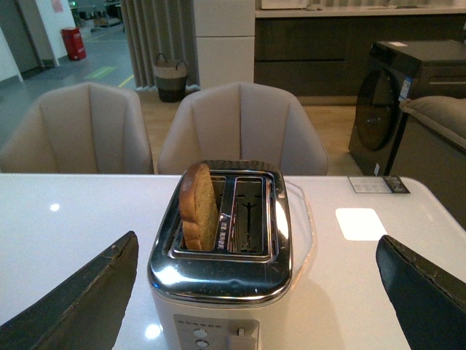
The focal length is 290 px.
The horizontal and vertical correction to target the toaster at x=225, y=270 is 1.6 cm to the left and 14.7 cm down.
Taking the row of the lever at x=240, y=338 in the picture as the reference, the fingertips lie above it.
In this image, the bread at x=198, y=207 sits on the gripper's left.
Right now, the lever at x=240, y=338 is 21.7 cm from the gripper tips.
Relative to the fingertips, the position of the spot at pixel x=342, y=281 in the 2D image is lower.
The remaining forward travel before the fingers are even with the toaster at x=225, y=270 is 12.2 cm.
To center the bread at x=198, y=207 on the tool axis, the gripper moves 4.8 cm to the left and 12.3 cm down.
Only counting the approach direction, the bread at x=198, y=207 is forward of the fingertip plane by 19.2 cm.
